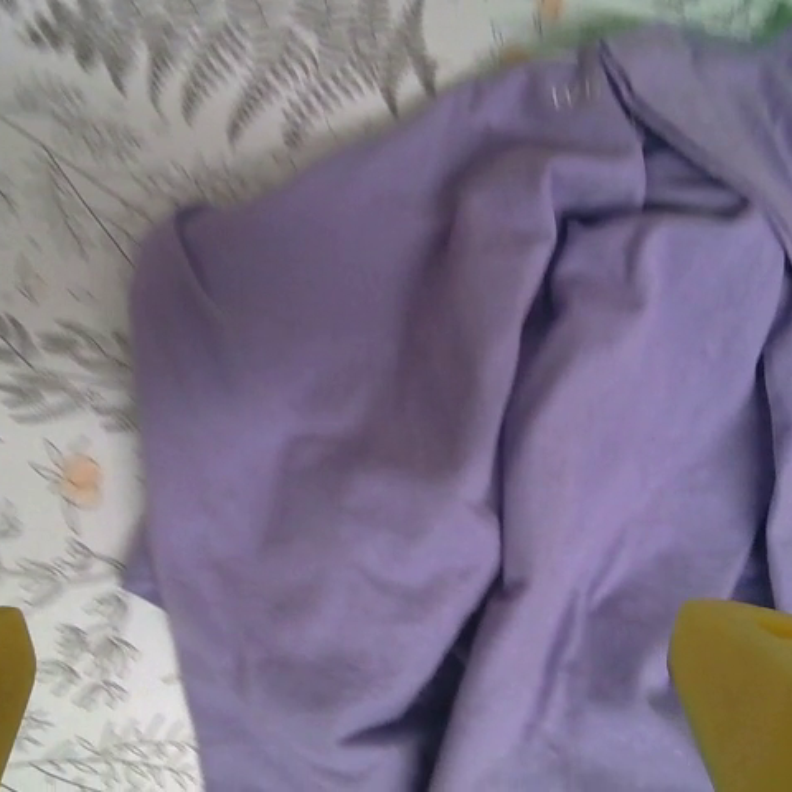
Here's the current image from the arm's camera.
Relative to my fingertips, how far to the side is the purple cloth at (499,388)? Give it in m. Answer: right: 0.05
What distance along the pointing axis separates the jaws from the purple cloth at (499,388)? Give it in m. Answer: 0.12
